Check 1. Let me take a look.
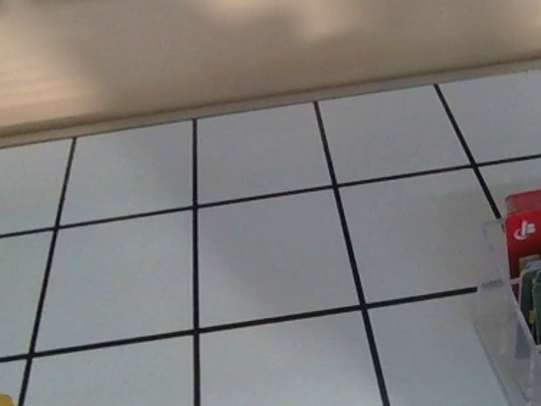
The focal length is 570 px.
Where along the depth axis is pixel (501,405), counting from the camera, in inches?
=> 11.1 inches
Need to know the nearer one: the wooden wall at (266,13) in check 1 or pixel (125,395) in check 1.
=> pixel (125,395) in check 1
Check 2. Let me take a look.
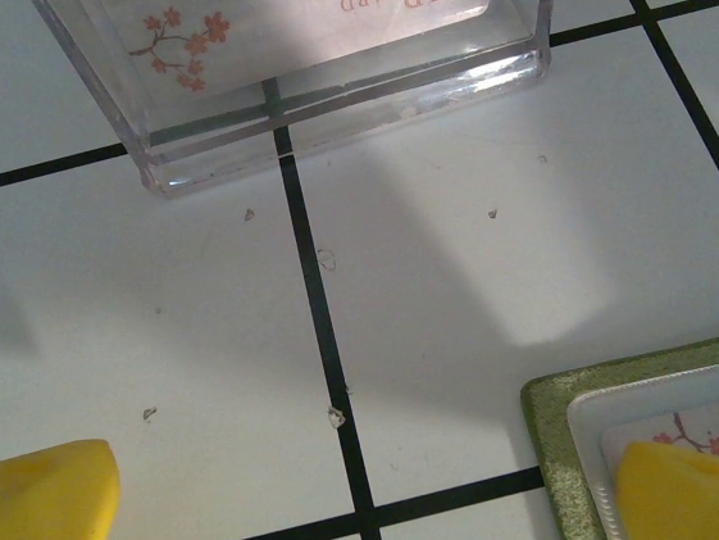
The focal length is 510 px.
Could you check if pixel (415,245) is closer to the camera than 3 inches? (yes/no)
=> no
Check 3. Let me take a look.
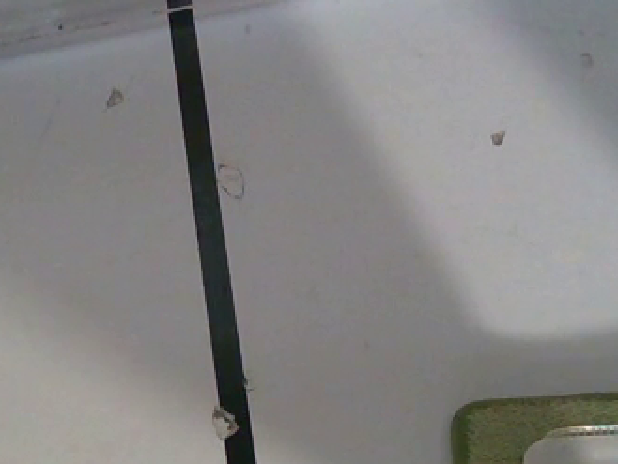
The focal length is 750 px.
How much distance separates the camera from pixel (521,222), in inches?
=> 4.4 inches
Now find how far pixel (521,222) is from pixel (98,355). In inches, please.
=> 2.5 inches
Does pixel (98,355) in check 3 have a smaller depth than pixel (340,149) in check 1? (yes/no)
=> yes
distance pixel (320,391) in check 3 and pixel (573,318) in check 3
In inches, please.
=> 1.5 inches
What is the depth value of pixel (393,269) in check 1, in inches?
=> 13.7 inches
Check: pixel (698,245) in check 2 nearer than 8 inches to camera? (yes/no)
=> yes
